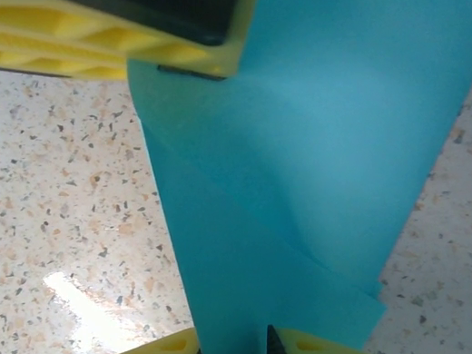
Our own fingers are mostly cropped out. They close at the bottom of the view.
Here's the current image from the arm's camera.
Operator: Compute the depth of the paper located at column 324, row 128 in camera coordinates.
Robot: 4.3 inches
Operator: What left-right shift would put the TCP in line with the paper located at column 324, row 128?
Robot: 1.0 inches to the right
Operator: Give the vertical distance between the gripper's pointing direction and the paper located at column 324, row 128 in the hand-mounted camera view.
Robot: 1.9 inches up
